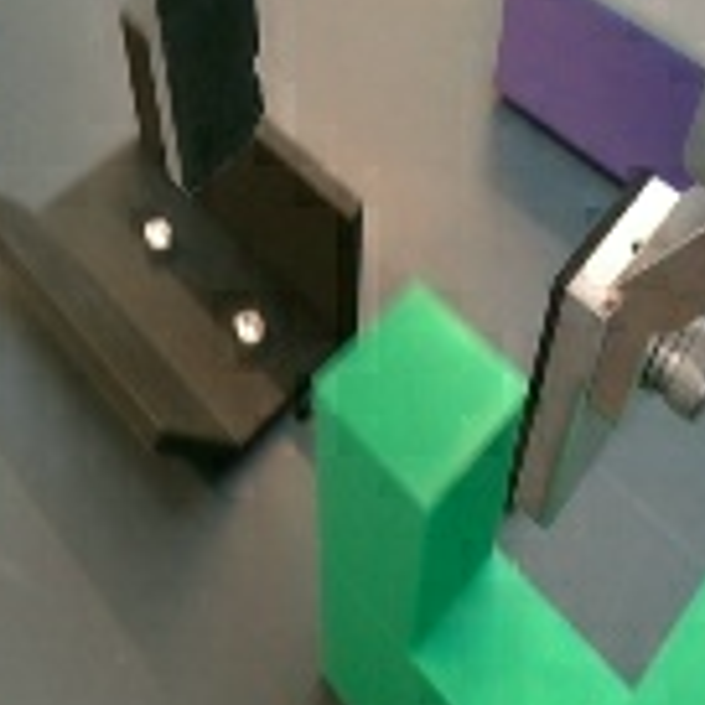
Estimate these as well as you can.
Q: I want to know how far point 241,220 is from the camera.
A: 304 millimetres.
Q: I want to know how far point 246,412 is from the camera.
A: 270 millimetres.
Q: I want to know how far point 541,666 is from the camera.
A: 177 millimetres.
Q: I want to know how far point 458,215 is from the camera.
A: 328 millimetres.
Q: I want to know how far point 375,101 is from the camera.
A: 362 millimetres.
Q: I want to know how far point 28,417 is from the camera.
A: 274 millimetres.
